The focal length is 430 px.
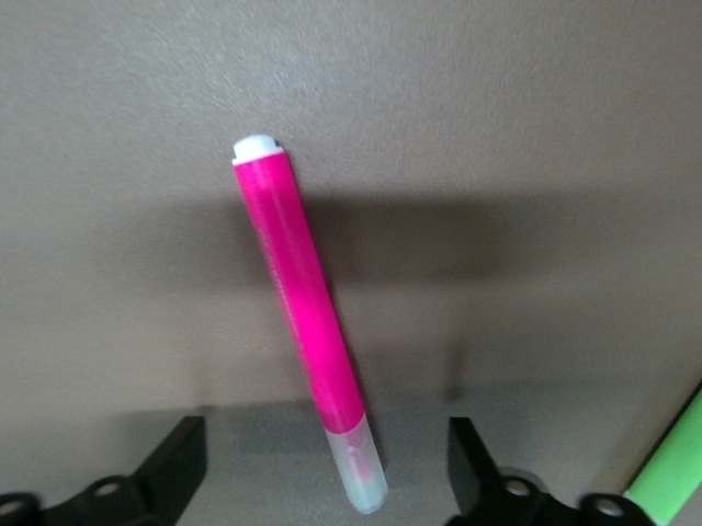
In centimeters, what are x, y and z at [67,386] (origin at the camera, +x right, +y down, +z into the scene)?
(-10.4, 4.3, 15.3)

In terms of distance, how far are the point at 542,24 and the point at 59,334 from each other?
18.5 centimetres

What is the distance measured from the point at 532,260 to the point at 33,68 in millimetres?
165

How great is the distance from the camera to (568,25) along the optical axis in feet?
0.407

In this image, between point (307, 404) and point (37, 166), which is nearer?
point (37, 166)

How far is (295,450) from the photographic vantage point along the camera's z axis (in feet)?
0.556

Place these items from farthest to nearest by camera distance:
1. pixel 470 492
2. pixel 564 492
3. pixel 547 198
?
pixel 564 492 → pixel 547 198 → pixel 470 492

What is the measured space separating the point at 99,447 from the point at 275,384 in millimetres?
75

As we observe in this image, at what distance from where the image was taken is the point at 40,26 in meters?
0.117

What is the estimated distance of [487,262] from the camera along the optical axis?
14.7 cm

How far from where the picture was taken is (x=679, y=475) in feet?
0.565

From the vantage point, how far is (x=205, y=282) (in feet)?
0.474

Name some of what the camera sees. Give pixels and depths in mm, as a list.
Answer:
- pink marker (302, 318): 136 mm

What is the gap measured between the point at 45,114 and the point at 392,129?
10.3 centimetres

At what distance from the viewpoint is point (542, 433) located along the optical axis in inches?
6.82

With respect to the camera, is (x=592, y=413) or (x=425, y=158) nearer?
(x=425, y=158)

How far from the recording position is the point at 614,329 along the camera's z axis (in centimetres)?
15.9

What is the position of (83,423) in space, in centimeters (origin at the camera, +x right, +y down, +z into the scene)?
(-10.2, 5.9, 15.9)
